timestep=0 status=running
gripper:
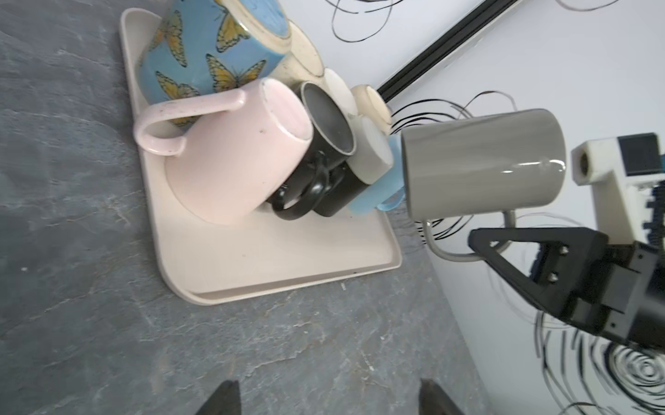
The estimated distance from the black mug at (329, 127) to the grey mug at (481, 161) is 135 mm.
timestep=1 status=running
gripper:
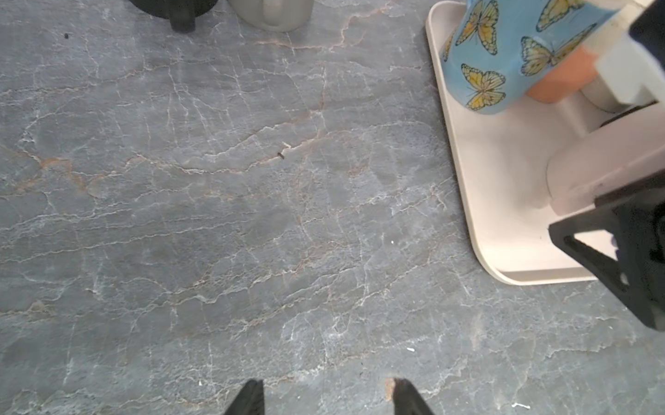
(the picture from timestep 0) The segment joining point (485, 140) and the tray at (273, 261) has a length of 205 mm.
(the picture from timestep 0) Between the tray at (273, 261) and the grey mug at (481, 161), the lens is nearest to the grey mug.
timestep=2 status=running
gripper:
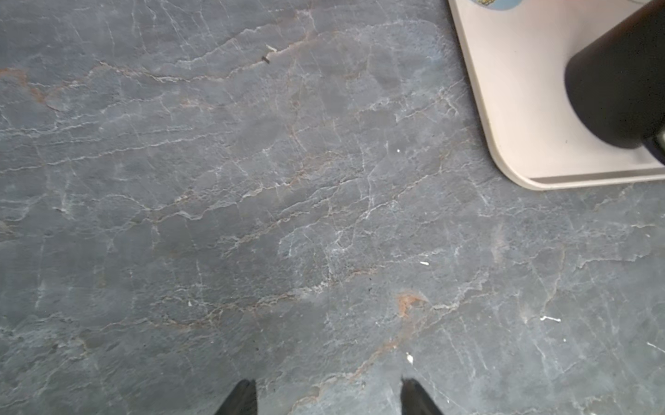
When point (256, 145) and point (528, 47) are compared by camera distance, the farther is point (528, 47).
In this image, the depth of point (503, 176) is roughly 224 mm.
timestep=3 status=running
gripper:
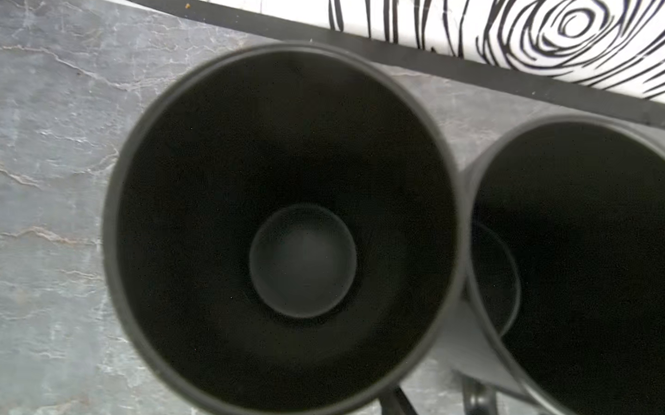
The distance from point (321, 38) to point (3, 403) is 273 mm.
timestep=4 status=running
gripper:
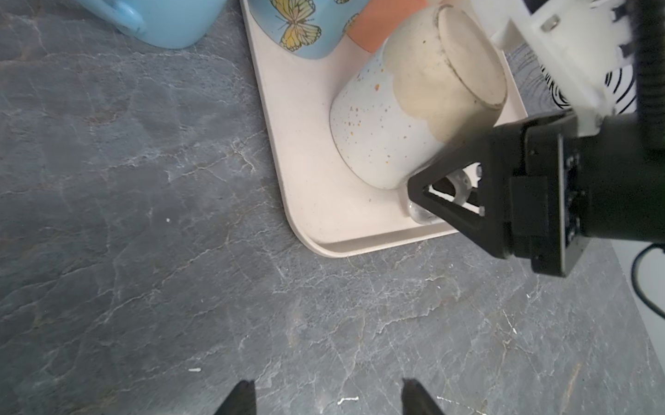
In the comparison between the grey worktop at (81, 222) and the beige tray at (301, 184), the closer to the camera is the grey worktop.
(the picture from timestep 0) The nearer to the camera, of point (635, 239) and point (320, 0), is point (635, 239).
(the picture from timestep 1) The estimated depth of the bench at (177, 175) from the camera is 213 mm.
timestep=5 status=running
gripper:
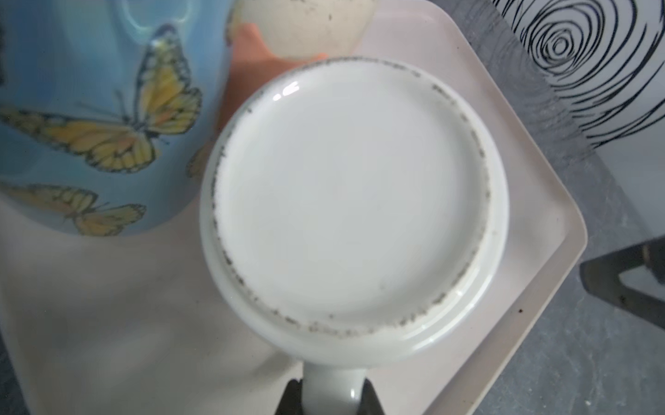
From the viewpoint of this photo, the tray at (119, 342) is 116 mm away.
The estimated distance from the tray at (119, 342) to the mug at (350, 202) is 107 mm.
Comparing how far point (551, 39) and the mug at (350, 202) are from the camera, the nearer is the mug at (350, 202).
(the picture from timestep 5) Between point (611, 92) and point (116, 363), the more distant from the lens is point (611, 92).
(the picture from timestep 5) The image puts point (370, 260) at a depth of 68 mm.
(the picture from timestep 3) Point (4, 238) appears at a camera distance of 168 mm.
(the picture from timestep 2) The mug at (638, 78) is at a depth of 214 mm.
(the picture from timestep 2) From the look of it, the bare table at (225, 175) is 183 mm from the camera.
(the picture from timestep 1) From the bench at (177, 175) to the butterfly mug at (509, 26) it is 258 mm.
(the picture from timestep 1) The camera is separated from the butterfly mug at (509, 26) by 233 mm.
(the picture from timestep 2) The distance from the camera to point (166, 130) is 183 mm.
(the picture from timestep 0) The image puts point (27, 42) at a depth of 214 mm.
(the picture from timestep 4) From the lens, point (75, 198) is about 145 mm away.
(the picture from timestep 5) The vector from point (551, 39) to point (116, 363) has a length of 598 mm.
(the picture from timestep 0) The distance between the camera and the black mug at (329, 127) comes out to 293 mm.
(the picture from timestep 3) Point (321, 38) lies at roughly 236 mm from the camera.
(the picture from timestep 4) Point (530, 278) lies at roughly 333 mm from the camera.
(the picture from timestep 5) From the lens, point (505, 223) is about 72 mm away.
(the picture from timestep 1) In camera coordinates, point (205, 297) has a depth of 192 mm.
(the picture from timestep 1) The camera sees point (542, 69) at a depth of 250 mm.
